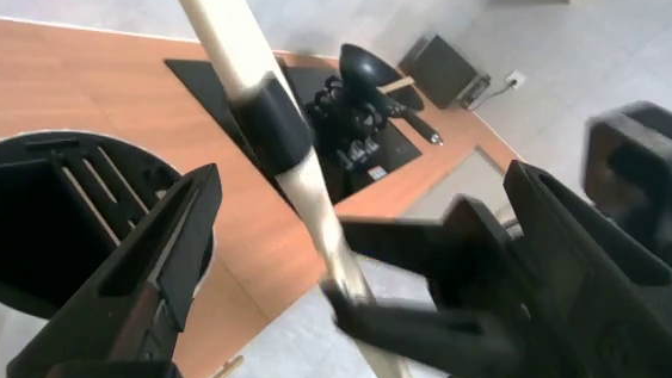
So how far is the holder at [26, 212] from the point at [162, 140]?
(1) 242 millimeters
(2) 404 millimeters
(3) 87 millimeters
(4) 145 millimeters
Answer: 2
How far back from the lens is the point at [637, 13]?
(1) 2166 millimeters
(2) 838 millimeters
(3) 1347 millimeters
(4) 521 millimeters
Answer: 3
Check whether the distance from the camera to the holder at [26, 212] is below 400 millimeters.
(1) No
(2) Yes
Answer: 2
